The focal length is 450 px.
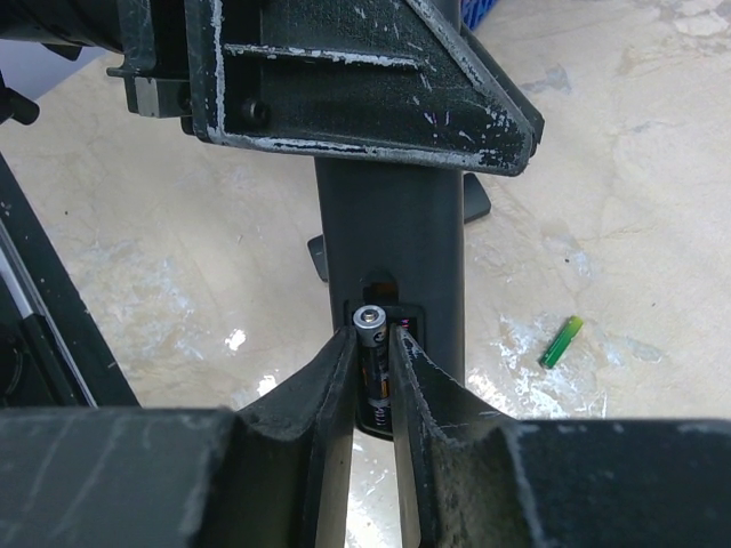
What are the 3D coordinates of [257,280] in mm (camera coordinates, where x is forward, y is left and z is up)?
(378, 98, 1)

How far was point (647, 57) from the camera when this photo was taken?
1.294 ft

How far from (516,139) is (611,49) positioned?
0.385 meters

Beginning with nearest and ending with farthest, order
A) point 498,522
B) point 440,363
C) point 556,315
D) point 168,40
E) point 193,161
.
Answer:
point 498,522, point 168,40, point 440,363, point 556,315, point 193,161

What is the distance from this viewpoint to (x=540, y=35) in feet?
1.361

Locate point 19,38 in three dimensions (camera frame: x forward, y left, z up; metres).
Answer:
(0.163, 0.130, 0.089)

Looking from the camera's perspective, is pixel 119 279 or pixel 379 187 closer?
pixel 379 187

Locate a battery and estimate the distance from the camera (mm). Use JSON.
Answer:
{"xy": [369, 323], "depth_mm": 137}

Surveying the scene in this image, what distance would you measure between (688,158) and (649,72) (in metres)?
0.089

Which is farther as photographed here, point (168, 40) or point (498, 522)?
point (168, 40)

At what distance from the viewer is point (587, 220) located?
35.8 cm

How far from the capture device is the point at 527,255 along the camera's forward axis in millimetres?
356

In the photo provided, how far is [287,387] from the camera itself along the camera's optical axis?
0.093m

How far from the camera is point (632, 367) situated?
0.322 m

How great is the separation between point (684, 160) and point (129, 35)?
40.5 centimetres

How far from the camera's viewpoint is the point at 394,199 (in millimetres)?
129

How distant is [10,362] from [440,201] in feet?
1.294

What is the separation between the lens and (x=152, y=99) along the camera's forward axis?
10.8cm
